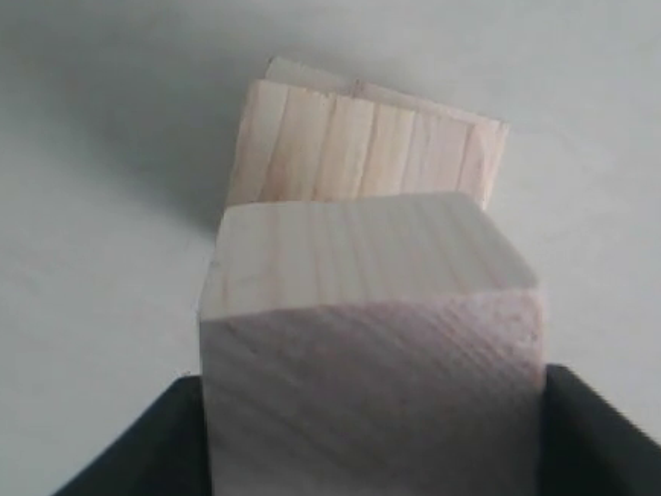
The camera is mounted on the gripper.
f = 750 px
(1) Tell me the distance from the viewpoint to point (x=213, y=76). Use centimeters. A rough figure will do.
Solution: 32
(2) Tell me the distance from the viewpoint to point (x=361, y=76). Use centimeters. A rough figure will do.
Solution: 31
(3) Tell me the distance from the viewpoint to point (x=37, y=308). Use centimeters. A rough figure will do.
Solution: 34
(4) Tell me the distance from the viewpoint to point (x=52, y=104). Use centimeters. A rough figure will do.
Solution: 33
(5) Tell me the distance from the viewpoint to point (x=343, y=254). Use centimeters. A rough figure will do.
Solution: 12
